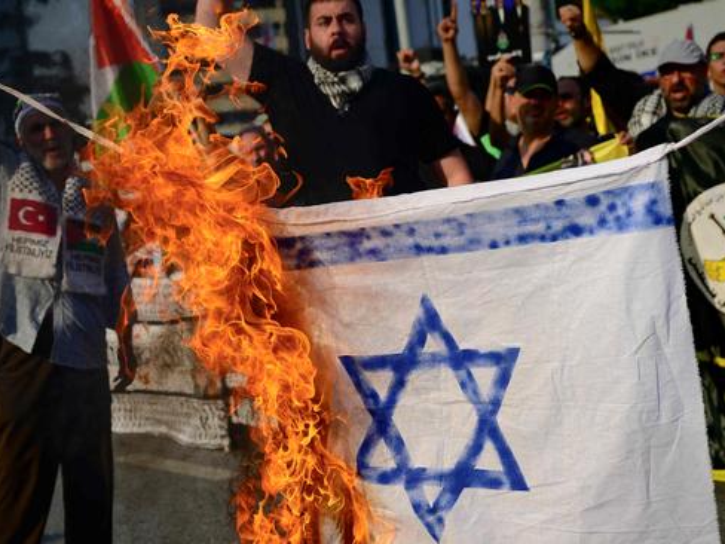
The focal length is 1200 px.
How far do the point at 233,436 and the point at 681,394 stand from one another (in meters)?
1.78

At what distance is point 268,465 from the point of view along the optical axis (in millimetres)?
3163

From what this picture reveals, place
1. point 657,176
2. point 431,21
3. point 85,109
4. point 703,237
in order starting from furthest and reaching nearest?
point 431,21 > point 703,237 > point 85,109 > point 657,176

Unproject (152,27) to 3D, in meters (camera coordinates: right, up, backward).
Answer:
(-0.69, 0.81, -3.96)

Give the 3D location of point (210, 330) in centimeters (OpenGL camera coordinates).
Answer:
(-40, -15, -311)

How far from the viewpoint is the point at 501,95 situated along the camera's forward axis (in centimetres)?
714

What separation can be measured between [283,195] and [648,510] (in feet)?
5.05

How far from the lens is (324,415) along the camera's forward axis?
3.13 m

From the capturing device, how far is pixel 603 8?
44.8 m

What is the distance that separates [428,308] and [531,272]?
0.28 m

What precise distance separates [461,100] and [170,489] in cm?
296

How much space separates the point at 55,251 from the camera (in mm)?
4470

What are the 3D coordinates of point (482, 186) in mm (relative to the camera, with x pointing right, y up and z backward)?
(295, 211, -2967)

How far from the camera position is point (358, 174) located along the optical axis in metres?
3.78

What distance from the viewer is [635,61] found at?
18.6m

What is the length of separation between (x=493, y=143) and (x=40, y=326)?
3691 mm

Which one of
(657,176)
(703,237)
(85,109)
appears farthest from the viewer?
(703,237)

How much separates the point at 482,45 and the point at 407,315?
5253 millimetres

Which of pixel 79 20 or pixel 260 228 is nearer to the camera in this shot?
pixel 260 228

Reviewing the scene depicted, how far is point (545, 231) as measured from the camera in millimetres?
2909

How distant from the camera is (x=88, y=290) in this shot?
448 centimetres

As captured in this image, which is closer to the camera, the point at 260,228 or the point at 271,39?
the point at 260,228

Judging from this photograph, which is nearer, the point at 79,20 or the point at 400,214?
the point at 400,214
